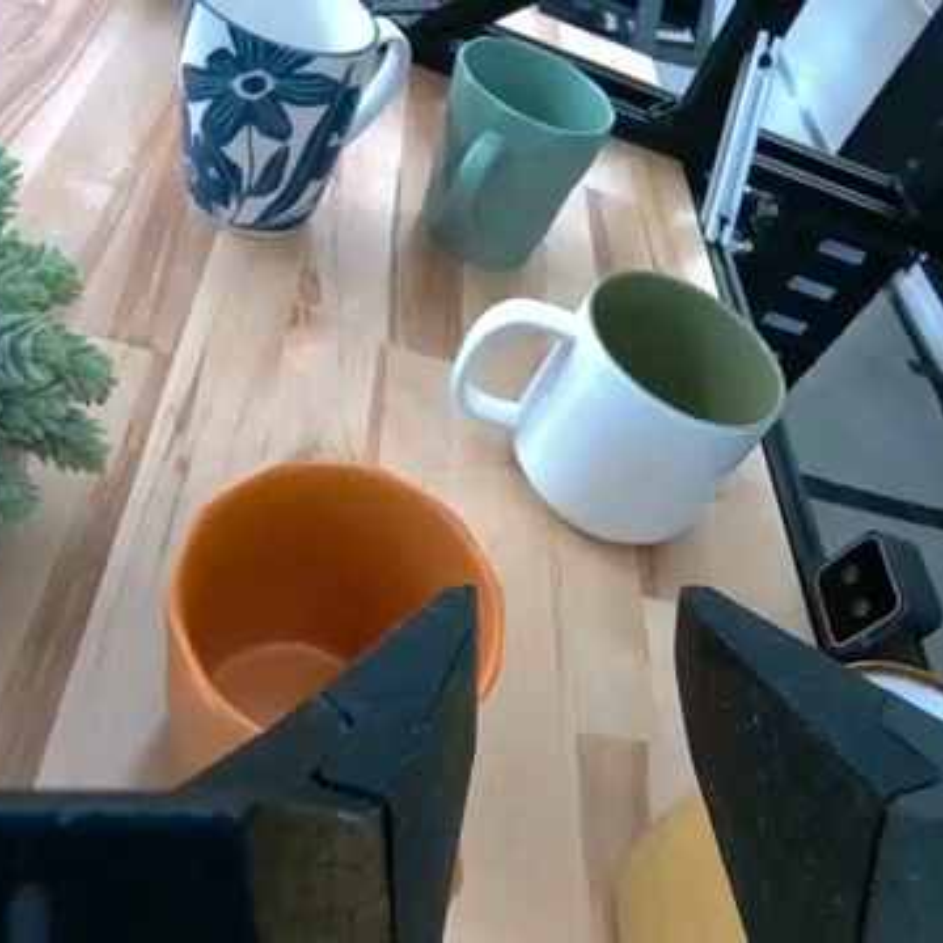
Which way, left or right, should the flower-pattern mug seen at (276, 98) be dragged across the image to reach the green mug seen at (512, 145)?
A) left B) right
B

In comparison with the flower-pattern mug seen at (276, 98), is the white mug seen at (624, 396) positioned left or right in the photo?
A) left B) right
B

Toward the white mug seen at (624, 396) in the image: is the flower-pattern mug seen at (276, 98) moved up or down?
A) down B) up
A

Would the fingertips end up short of the flower-pattern mug seen at (276, 98) if the gripper moved forward exactly 44 cm?
A) Yes B) No
B

In the photo, compared with the white mug seen at (624, 396), is the green mug seen at (512, 145) down or up?
A) up B) down
A

